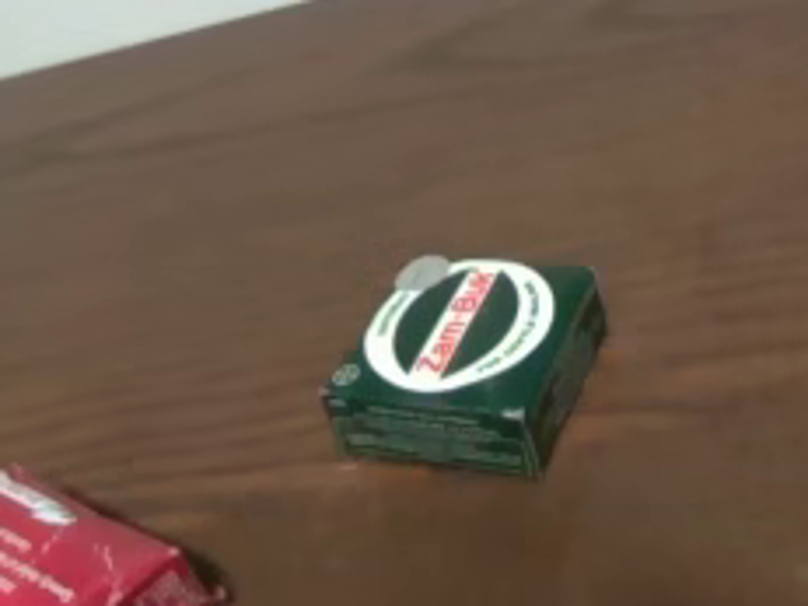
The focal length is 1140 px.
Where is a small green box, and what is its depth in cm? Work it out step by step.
Position in the image: (449, 394)
Edges: (356, 350), (586, 375)
Apparent size = sqrt((586 - 356)^2 + (375 - 350)^2) = 231 px
Real size: about 6.6 cm
Distance = focal length * real size / apparent size = 1140 * 6.6 / 231 = 32.6 cm
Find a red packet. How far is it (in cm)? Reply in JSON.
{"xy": [85, 597], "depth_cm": 27.0}
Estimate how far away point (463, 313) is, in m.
0.330
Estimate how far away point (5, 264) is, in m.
0.471
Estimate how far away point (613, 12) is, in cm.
52.1
